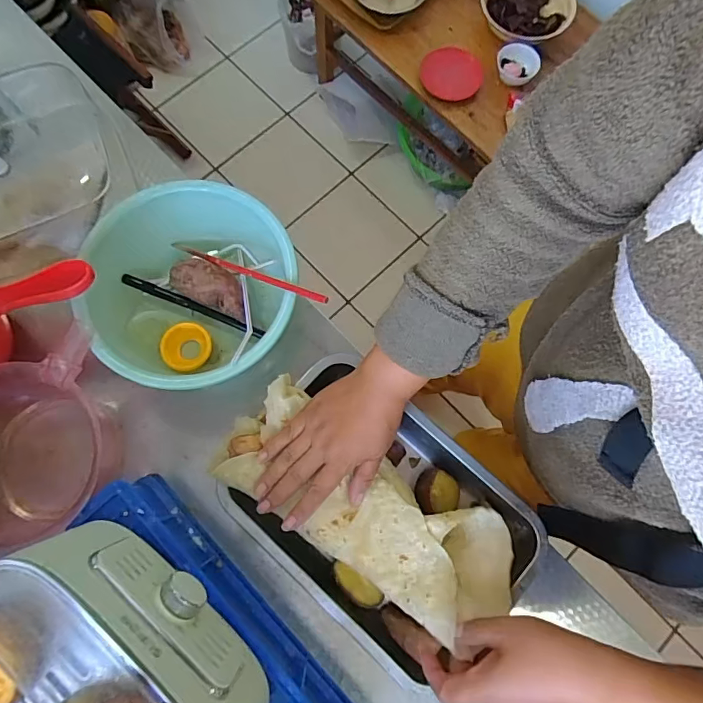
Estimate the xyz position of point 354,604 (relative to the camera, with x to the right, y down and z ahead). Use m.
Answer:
(0.003, 0.256, 0.464)

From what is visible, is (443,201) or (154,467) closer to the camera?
(154,467)

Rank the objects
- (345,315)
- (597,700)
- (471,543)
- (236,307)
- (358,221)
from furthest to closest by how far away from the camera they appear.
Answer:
(358,221)
(345,315)
(236,307)
(471,543)
(597,700)

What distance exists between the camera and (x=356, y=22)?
1.155m

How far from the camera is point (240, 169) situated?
1.517m

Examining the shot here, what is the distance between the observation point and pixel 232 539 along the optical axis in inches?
20.13

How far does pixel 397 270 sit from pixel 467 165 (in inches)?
13.86

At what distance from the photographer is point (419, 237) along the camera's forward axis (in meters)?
1.489

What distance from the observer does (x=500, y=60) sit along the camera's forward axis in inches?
43.06

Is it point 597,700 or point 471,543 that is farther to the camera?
point 471,543

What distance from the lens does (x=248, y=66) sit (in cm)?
169.9

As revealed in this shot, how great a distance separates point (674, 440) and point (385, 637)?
0.329 meters

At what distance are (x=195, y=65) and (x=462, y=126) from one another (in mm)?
1110

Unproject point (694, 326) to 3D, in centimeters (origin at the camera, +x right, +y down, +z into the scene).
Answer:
(18.5, -1.3, 24.8)

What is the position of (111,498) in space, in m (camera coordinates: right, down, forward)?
(-0.221, 0.136, 0.424)

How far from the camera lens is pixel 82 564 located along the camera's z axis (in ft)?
1.081

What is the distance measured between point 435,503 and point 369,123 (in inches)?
52.04

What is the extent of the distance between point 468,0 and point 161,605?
142.6 centimetres

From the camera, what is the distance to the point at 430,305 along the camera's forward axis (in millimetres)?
362

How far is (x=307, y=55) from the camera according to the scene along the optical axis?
1567 mm

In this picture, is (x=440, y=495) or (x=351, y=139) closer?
(x=440, y=495)

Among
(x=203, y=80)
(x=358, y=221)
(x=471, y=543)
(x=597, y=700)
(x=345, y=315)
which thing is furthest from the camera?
(x=203, y=80)

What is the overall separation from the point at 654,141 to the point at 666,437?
0.562 feet
